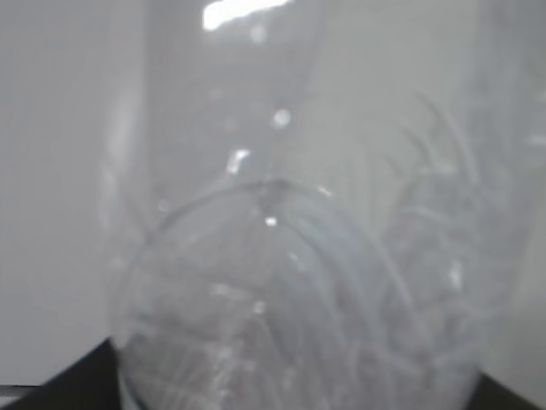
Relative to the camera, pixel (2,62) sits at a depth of 29.2 centimeters.
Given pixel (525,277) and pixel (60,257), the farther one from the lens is pixel (60,257).
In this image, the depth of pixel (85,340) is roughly 32.6 centimeters.
